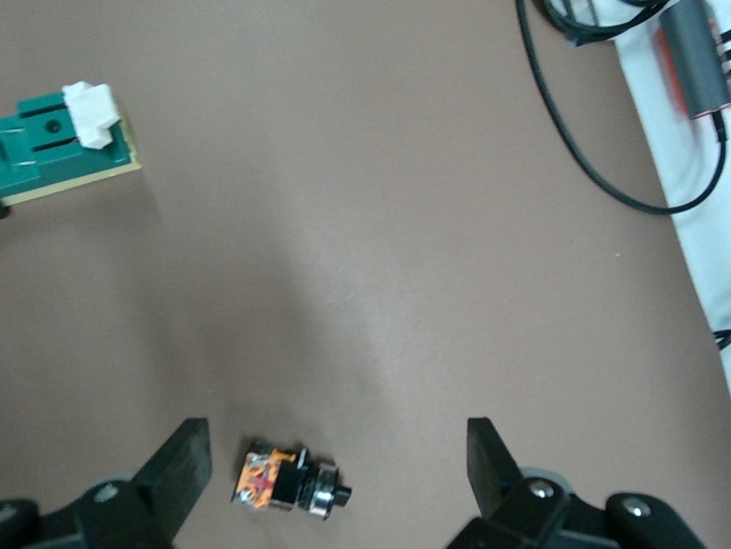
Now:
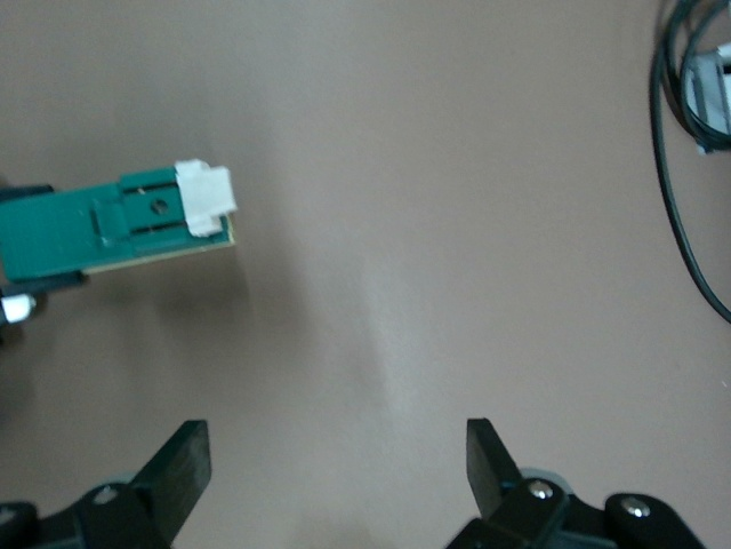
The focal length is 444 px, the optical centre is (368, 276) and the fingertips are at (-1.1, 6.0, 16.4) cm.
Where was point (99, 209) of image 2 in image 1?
[5, 139]
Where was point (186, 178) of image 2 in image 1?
[73, 98]
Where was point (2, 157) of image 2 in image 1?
out of view
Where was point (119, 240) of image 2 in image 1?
[25, 163]
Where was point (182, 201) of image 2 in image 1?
[71, 118]
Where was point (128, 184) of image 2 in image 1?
[24, 109]
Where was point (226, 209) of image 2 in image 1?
[110, 119]
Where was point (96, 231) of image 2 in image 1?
[5, 158]
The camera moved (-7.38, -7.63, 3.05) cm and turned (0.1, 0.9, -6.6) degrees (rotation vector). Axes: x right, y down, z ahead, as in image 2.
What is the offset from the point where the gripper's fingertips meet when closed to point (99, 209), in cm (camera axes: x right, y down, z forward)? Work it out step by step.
Same point in image 1: (5, 139)
Lens distortion: small
Without the rotation = (5, 139) rotated by (-0.1, -0.9, 6.6) degrees = (12, 96)
Shift in y = 96 − 209 = -113 px
Pixels from centre = 96 − 276 = -180 px
Depth = (focal length × move down − pixels from centre × move ahead) / shift = (444 × (-7.63) − (-180) × 3.05) / (-113) = (-3387.72 − (-549)) / (-113) = -2838.72 / (-113) = 25.1 cm
Right of the camera ≈ -15.4 cm
Down from the camera ≈ -3.8 cm
Offset = (right, down, depth) − fingertips = (-15.4, -3.8, 25.1) − (-1.1, 6.0, 16.4) = (-14.3, -9.8, 8.7) cm
Between the fingers? no
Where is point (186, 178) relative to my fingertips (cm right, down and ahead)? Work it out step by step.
Same point in image 1: (73, 98)
Lens distortion: small
Without the rotation = (73, 98) rotated by (-0.1, -0.9, 6.6) degrees = (86, 64)
Shift in y = 64 − 178 = -114 px
Pixels from centre = 64 − 276 = -212 px
Depth = (focal length × move down − pixels from centre × move ahead) / shift = (444 × (-7.63) − (-212) × 3.05) / (-114) = (-3387.72 − (-646.6)) / (-114) = -2741.12 / (-114) = 24.0 cm
Right of the camera = (x − centre x) × depth / focal length = (186 − 368) × 24.0 / 444 = -9.8 cm
Down from the camera = (y − centre y) × depth / focal length = (178 − 276) × 24.0 / 444 = -5.3 cm
Offset = (right, down, depth) − fingertips = (-9.8, -5.3, 24.0) − (-1.1, 6.0, 16.4) = (-8.7, -11.3, 7.6) cm
Between the fingers? no
